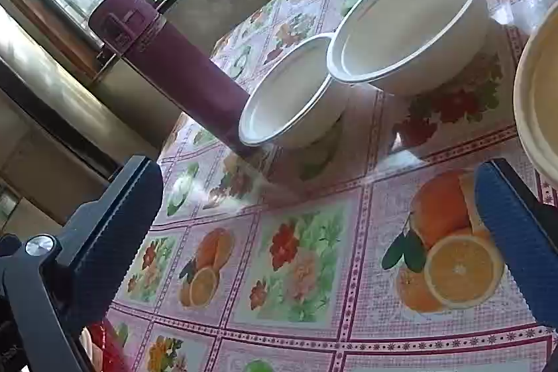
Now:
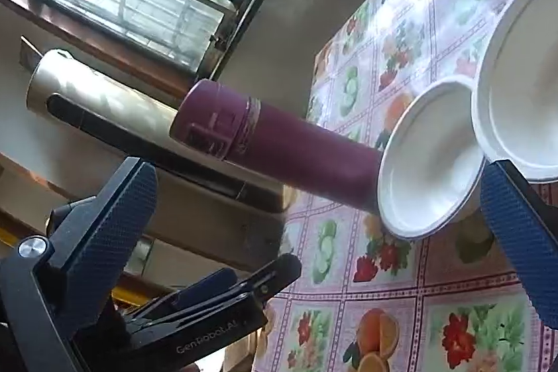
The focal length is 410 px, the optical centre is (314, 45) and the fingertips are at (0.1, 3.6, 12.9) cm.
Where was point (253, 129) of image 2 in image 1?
[155, 35]
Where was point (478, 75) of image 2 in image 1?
[339, 30]
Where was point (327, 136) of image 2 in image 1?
[210, 67]
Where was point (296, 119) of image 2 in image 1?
[191, 43]
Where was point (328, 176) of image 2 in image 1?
[204, 96]
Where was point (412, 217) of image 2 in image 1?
[263, 132]
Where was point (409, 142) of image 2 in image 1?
[277, 85]
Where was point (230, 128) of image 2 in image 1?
[139, 26]
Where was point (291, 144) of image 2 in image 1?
[180, 61]
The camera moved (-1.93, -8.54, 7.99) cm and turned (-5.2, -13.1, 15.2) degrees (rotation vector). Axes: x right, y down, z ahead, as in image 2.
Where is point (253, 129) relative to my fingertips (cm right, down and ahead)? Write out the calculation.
In image 1: (155, 35)
Lens distortion: small
Without the rotation = (155, 35) rotated by (5.2, 13.1, -15.2) degrees = (252, 27)
Parallax in y = 27 - 129 = -102 px
Pixels from centre = 27 - 45 = -18 px
Depth = (focal length · move down - pixels from centre · move ahead) / parallax = (410 · (-8.54) - (-18) · 7.99) / (-102) = (-3501.4 - (-143.82)) / (-102) = -3357.58 / (-102) = 32.9 cm
Right of the camera ≈ -5.1 cm
Down from the camera ≈ 6.9 cm
From the fingertips = (right, down, depth) - fingertips = (-5.1, 6.9, 32.9) - (0.1, 3.6, 12.9) = (-5.2, 3.3, 20.0) cm
Would the fingertips close on that exact spot? no
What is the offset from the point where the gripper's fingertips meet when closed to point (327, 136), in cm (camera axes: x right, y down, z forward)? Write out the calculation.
In image 1: (210, 67)
Lens distortion: small
Without the rotation = (210, 67) rotated by (5.2, 13.1, -15.2) degrees = (309, 43)
Parallax in y = 43 - 136 = -93 px
Pixels from centre = 43 - 45 = -2 px
Depth = (focal length · move down - pixels from centre · move ahead) / parallax = (410 · (-8.54) - (-2) · 7.99) / (-93) = (-3501.4 - (-15.98)) / (-93) = -3485.42 / (-93) = 37.5 cm
Right of the camera = (x - centre x) · depth / focal length = (327 - 314) · 37.5 / 410 = 1.2 cm
Down from the camera = (y - centre y) · depth / focal length = (136 - 45) · 37.5 / 410 = 8.3 cm
From the fingertips = (right, down, depth) - fingertips = (1.2, 8.3, 37.5) - (0.1, 3.6, 12.9) = (1.1, 4.7, 24.6) cm
Would the fingertips close on that exact spot? no
